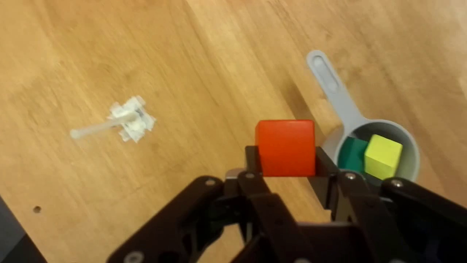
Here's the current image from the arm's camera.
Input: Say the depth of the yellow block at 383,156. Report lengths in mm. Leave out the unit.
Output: 266
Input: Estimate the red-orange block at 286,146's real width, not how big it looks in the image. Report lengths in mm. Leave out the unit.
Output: 33
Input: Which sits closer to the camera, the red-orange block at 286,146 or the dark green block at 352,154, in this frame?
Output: red-orange block
